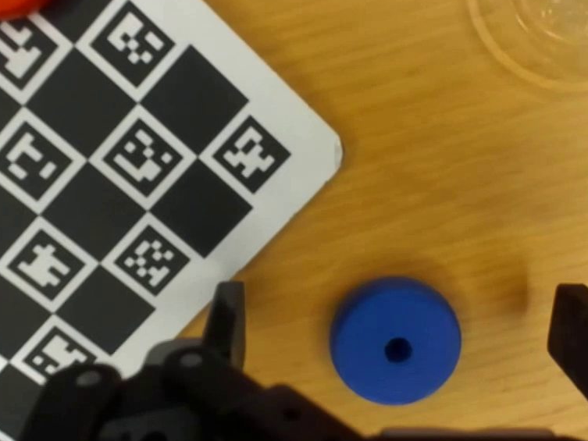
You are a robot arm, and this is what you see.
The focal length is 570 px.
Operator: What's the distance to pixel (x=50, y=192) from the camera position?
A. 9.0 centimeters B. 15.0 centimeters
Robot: B. 15.0 centimeters
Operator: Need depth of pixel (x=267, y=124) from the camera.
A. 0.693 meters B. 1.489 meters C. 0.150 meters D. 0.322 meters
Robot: C. 0.150 meters
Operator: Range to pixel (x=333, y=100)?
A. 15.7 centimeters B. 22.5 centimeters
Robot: A. 15.7 centimeters
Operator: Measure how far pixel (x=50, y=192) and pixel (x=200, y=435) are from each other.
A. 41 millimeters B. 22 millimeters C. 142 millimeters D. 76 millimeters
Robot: D. 76 millimeters
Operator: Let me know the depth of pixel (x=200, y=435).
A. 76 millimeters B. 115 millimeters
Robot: B. 115 millimeters
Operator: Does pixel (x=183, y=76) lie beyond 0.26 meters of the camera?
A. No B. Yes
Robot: A. No
